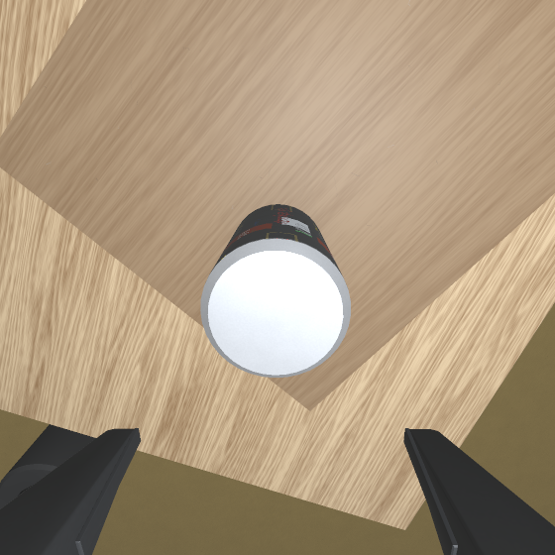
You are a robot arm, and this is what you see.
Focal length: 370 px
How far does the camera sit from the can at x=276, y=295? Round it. 16 centimeters
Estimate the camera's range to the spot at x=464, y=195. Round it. 26 centimeters
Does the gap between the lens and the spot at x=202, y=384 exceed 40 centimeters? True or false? false
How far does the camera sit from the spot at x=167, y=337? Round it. 30 centimeters
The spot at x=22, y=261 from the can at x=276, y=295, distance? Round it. 23 centimeters
